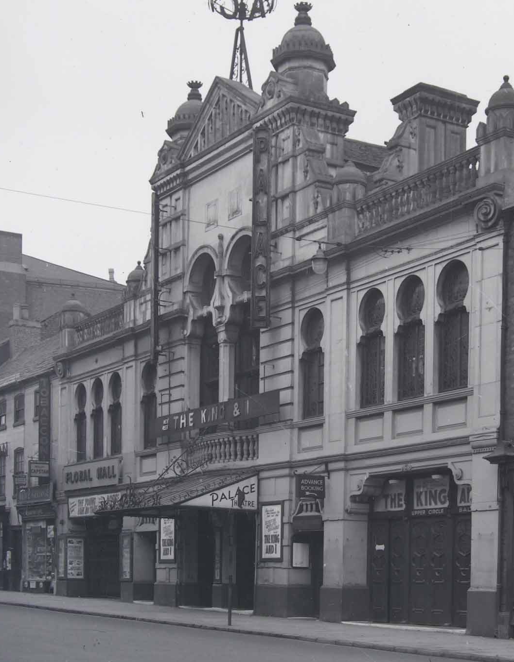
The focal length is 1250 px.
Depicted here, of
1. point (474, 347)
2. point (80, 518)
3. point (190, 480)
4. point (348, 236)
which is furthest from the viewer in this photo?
point (80, 518)

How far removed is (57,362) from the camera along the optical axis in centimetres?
4784

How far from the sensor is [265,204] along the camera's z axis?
3308 cm

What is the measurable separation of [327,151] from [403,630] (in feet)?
42.6

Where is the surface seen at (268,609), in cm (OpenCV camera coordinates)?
(29, 702, 3169)

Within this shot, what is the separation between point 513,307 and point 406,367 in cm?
432

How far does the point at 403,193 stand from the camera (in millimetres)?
28574

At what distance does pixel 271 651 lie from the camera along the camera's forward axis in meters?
20.5

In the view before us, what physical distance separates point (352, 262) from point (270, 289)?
3241 millimetres

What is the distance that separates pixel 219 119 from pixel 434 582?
53.6 ft

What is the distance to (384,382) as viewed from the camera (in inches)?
1130

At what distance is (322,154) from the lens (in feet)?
107

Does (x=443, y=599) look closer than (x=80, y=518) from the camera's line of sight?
Yes

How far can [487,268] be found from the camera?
2505 cm

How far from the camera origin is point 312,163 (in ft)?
106

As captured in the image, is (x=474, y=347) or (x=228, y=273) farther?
(x=228, y=273)

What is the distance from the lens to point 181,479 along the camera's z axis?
36352 millimetres

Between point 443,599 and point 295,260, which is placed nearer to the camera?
point 443,599

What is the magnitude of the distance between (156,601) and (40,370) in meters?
15.0

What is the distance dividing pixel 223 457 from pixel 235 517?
1676 millimetres

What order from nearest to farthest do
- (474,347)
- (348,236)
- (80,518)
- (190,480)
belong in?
(474,347) → (348,236) → (190,480) → (80,518)

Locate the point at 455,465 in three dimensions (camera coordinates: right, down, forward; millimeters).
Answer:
(4093, 2773, 25693)

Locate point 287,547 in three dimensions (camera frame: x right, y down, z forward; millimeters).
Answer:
(768, 5413, 31355)
